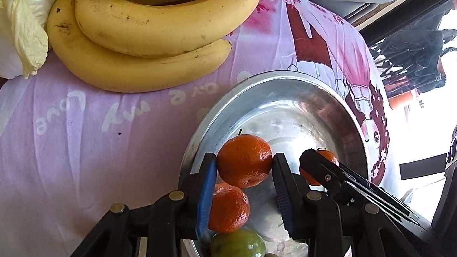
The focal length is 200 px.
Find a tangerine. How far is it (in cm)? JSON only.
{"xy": [244, 159], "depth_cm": 11.7}
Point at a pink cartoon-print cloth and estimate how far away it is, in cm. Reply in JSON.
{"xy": [102, 131], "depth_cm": 12.8}
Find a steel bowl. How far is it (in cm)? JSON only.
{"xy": [291, 109], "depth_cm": 21.7}
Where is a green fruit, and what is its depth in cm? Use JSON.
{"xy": [239, 251], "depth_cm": 12.0}
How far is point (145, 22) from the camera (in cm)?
10.9
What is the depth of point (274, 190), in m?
0.185
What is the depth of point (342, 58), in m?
0.317
